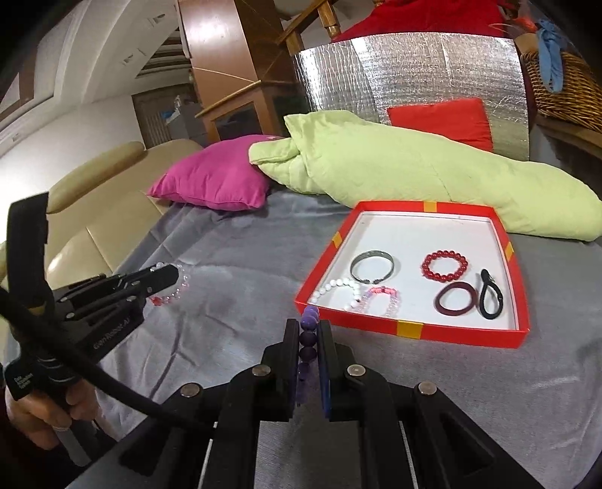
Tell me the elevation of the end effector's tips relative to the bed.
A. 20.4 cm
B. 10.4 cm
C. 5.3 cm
B
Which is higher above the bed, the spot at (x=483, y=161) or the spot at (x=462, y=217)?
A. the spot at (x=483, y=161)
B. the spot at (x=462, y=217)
A
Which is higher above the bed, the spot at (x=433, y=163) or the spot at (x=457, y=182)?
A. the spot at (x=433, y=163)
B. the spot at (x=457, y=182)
A
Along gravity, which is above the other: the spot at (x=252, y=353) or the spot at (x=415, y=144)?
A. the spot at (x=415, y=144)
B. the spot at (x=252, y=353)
A
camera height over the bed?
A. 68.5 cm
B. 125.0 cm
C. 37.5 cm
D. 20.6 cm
D
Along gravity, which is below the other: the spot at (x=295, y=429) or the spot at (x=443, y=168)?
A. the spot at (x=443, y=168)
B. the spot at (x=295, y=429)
B
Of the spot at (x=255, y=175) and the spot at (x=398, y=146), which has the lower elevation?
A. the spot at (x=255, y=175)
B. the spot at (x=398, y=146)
A
